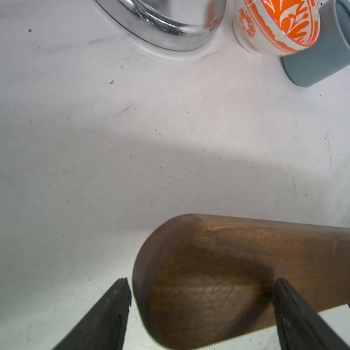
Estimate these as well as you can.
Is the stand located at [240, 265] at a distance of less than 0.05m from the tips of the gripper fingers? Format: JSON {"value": true}
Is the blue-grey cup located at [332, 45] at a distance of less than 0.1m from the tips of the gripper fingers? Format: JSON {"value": false}
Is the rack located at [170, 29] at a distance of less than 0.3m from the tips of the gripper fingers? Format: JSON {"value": true}
